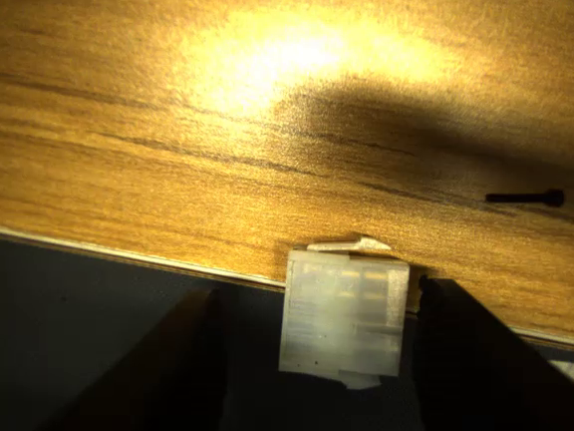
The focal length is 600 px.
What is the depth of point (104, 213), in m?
0.14
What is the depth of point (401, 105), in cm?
13.7
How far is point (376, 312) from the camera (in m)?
0.14
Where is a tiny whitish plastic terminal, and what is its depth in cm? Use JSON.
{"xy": [344, 306], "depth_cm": 13.6}
